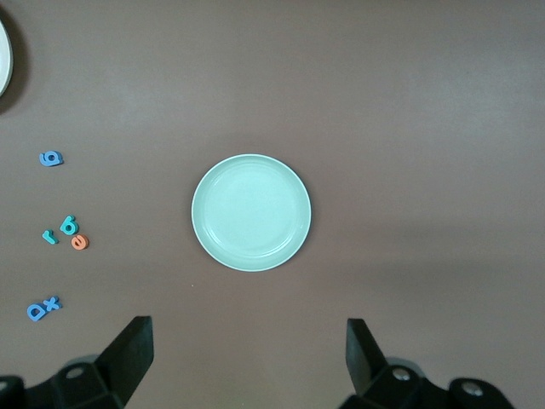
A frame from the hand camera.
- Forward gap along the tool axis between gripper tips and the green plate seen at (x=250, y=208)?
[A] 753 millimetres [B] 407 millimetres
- [B] 407 millimetres
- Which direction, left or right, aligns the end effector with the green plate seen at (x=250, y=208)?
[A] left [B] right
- [A] left
